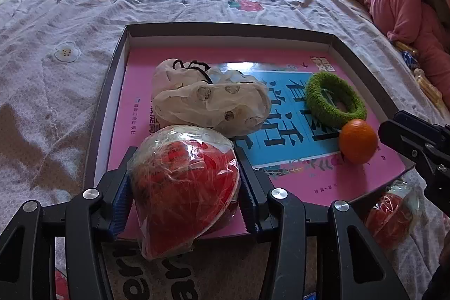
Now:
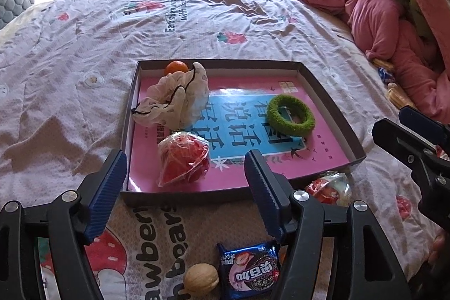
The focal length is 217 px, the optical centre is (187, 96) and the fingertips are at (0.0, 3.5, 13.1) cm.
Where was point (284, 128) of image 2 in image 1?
[333, 119]
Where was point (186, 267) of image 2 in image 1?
out of view
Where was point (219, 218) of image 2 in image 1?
[251, 265]
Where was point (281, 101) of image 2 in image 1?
[323, 81]
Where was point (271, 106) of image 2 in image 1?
[313, 88]
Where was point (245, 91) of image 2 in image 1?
[272, 66]
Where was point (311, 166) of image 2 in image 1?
[370, 174]
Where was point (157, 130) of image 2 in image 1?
[150, 121]
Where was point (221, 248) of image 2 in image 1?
out of view
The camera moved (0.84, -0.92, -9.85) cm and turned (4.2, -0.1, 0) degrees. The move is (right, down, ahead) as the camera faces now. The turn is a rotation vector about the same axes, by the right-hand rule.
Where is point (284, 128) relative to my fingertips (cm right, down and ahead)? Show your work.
Same point in image 1: (333, 119)
Lens distortion: too large to triangulate
Estimated depth ≈ 26.7 cm
Right of the camera ≈ 12.9 cm
Down from the camera ≈ 4.4 cm
Offset = (right, down, depth) − fingertips = (12.9, 4.4, 26.7) − (0.0, 3.5, 13.1) = (12.9, 0.9, 13.6) cm
Between the fingers? no
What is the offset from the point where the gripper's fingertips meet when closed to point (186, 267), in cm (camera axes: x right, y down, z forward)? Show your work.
Same point in image 1: out of view, so can't triangulate
Estimated depth ≈ 15.5 cm
Right of the camera ≈ -0.1 cm
Down from the camera ≈ 15.9 cm
Offset = (right, down, depth) − fingertips = (-0.1, 15.9, 15.5) − (0.0, 3.5, 13.1) = (-0.1, 12.4, 2.4) cm
Between the fingers? no
